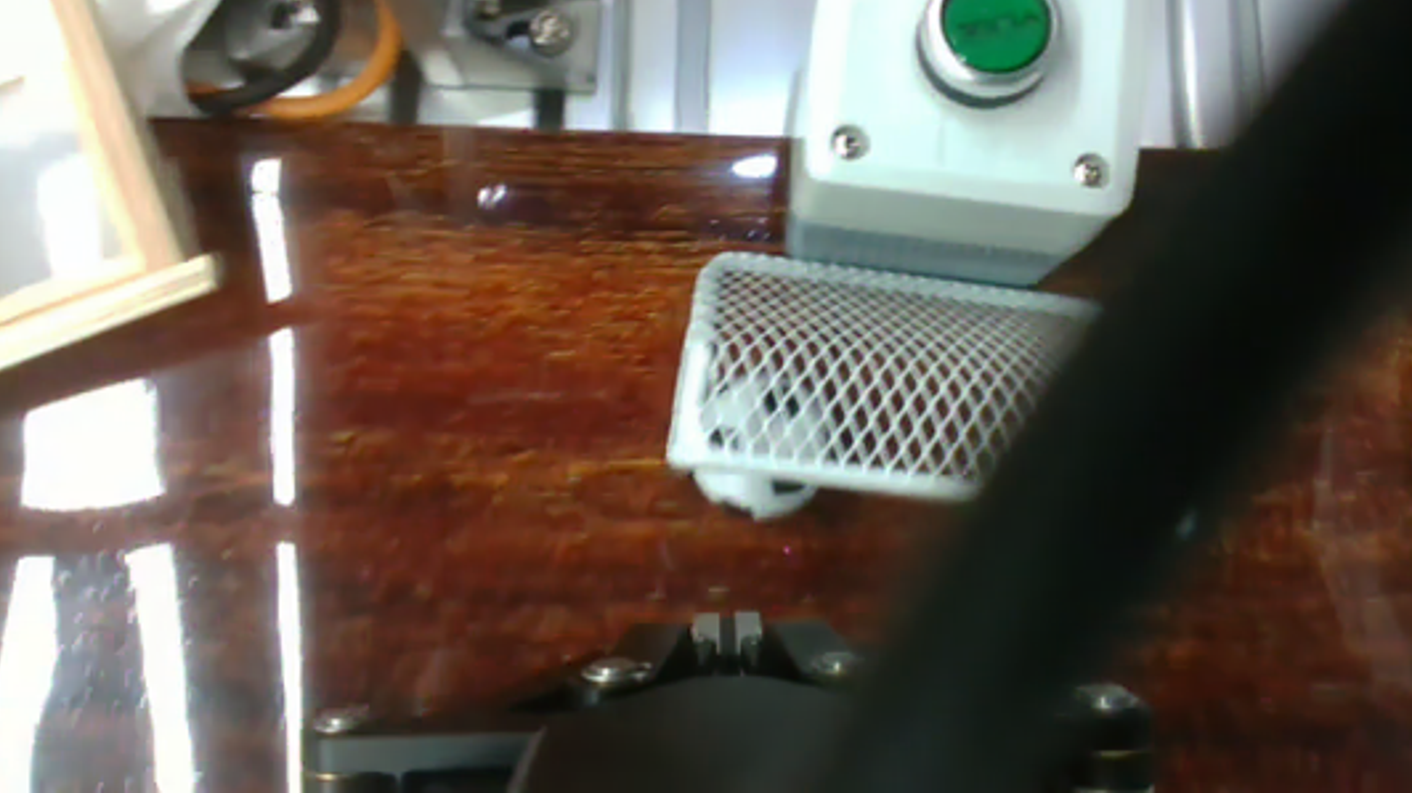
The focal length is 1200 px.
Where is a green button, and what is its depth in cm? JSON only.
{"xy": [996, 11], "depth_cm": 25.3}
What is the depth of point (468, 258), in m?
0.323
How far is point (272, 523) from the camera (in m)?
0.307
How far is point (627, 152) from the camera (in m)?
0.331
